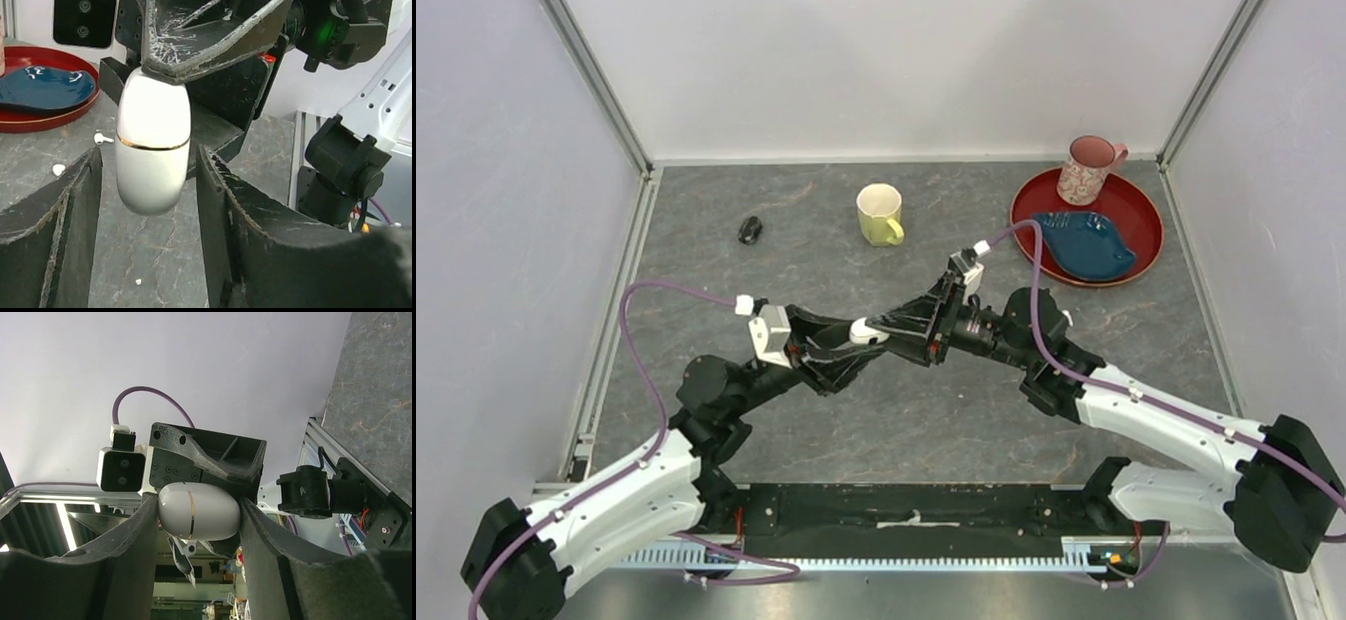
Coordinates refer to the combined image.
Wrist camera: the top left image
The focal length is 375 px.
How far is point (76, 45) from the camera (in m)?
0.256
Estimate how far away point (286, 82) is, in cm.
77.7
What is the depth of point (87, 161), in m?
0.127
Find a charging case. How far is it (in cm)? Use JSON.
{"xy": [150, 142], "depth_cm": 10.8}
